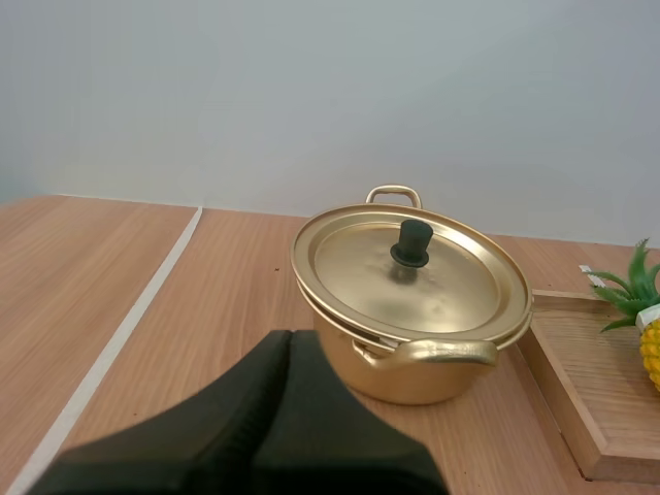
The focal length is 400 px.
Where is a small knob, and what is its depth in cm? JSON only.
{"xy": [408, 252], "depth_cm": 27.9}
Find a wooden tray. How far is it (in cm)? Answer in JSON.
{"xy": [601, 396], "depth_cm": 28.5}
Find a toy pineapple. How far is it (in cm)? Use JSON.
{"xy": [635, 299], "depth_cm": 31.3}
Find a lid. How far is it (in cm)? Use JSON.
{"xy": [406, 273], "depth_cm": 27.4}
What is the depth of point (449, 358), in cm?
19.4
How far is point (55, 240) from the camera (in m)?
0.408
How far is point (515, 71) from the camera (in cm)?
40.8
